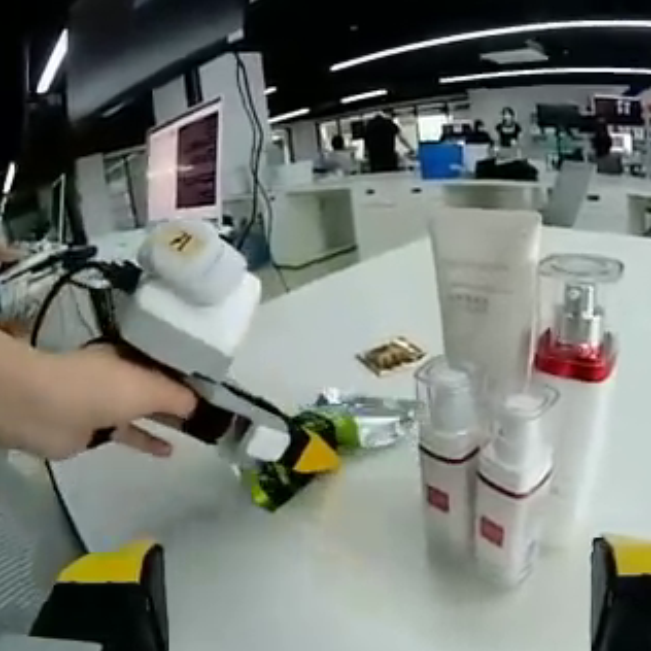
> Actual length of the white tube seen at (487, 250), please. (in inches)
approx. 3.4 in
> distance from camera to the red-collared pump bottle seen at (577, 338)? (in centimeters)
approx. 17.9 cm
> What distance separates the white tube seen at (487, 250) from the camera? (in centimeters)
approx. 20.0 cm
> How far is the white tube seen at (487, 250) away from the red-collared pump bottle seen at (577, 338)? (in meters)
approx. 0.060 m
